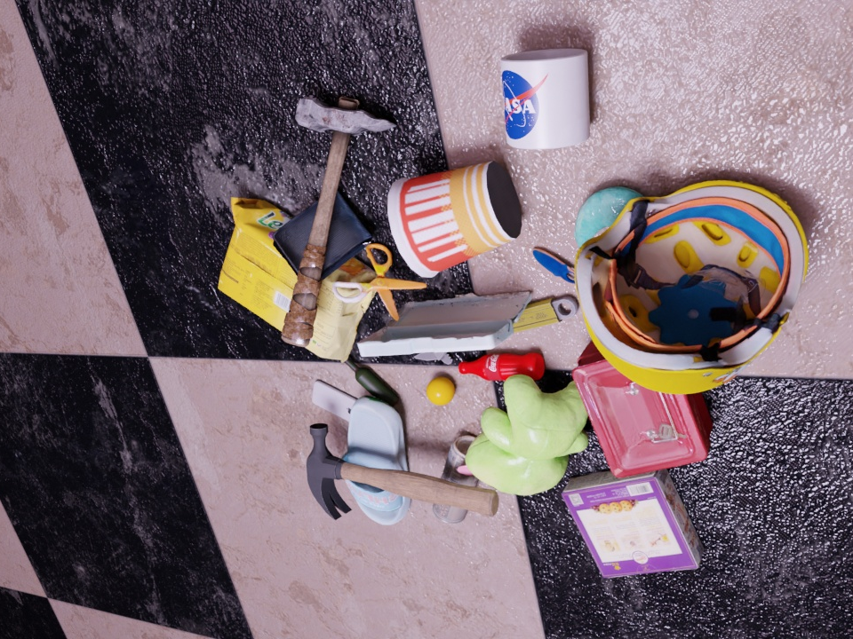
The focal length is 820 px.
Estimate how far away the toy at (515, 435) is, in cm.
106.7
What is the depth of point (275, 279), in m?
1.12
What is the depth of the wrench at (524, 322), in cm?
107.6
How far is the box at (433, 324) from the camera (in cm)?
103.0
